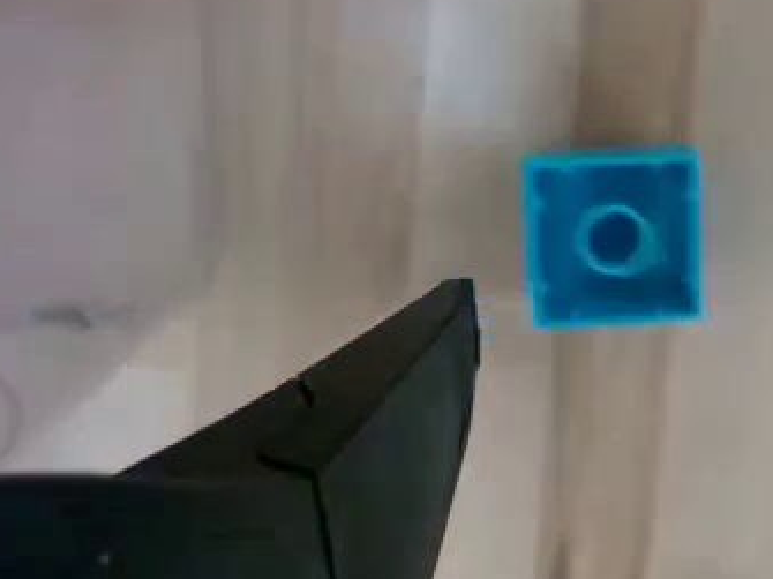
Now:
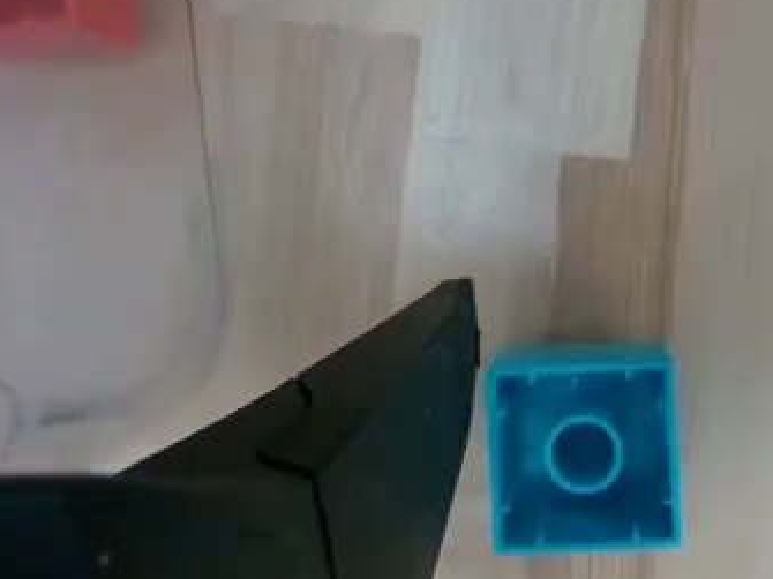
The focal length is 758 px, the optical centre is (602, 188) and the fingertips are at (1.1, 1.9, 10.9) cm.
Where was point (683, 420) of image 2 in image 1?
[705, 210]
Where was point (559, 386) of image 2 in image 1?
[590, 178]
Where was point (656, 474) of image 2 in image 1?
[679, 255]
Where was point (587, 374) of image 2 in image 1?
[616, 167]
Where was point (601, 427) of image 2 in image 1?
[630, 216]
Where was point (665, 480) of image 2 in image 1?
[687, 260]
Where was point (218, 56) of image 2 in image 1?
out of view
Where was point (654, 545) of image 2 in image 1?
[676, 318]
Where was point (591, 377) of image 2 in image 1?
[620, 169]
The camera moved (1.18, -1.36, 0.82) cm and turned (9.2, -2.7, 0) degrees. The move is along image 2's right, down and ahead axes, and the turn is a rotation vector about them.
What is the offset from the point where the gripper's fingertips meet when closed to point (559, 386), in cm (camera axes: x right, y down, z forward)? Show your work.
Match in image 1: (590, 178)
Lens distortion: small
With the camera's turn undone = (590, 178) rotated by (-9.2, 2.7, 0) degrees = (626, 301)
Parallax in y = 301 - 386 = -85 px
Pixels from centre = 301 - 188 = 113 px
Depth = (focal length · move down - pixels from centre · move ahead) / parallax = (758 · (-1.36) - 113 · 0.82) / (-85) = (-1030.88 - 92.66) / (-85) = -1123.54 / (-85) = 13.2 cm
Right of the camera = (x - centre x) · depth / focal length = (559 - 602) · 13.2 / 758 = -0.7 cm
Down from the camera = (y - centre y) · depth / focal length = (386 - 188) · 13.2 / 758 = 3.4 cm
From the fingertips = (right, down, depth) - fingertips = (-0.7, 3.4, 13.2) - (1.1, 1.9, 10.9) = (-1.8, 1.5, 2.3) cm
Would the fingertips close on that exact spot? no
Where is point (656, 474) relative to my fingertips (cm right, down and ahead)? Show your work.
Match in image 1: (679, 255)
Lens distortion: small
With the camera's turn undone = (679, 255) rotated by (-9.2, 2.7, 0) degrees = (718, 381)
Parallax in y = 381 - 474 = -93 px
Pixels from centre = 381 - 188 = 193 px
Depth = (focal length · move down - pixels from centre · move ahead) / parallax = (758 · (-1.36) - 193 · 0.82) / (-93) = (-1030.88 - 158.26) / (-93) = -1189.14 / (-93) = 12.8 cm
Right of the camera = (x - centre x) · depth / focal length = (656 - 602) · 12.8 / 758 = 0.9 cm
Down from the camera = (y - centre y) · depth / focal length = (474 - 188) · 12.8 / 758 = 4.8 cm
From the fingertips = (right, down, depth) - fingertips = (0.9, 4.8, 12.8) - (1.1, 1.9, 10.9) = (-0.2, 2.9, 1.9) cm
Would the fingertips close on that exact spot? no
